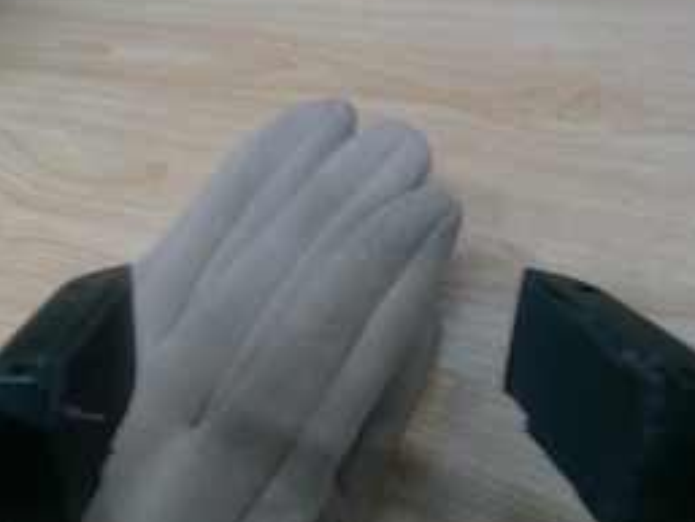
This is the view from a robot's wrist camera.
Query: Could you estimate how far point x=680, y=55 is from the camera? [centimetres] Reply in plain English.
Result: Measured from the camera, point x=680, y=55 is 20.0 cm away.
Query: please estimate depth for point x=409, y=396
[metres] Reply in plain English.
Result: Relative to the camera, point x=409, y=396 sits at a depth of 0.148 m.
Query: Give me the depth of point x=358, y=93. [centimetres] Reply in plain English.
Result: From the viewpoint of this photo, point x=358, y=93 is 21.9 cm away.
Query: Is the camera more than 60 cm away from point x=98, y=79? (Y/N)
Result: N
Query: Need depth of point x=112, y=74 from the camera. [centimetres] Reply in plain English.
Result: In camera coordinates, point x=112, y=74 has a depth of 25.5 cm.
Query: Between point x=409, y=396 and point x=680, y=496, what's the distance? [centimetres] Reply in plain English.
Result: The segment joining point x=409, y=396 and point x=680, y=496 has a length of 7.7 cm.
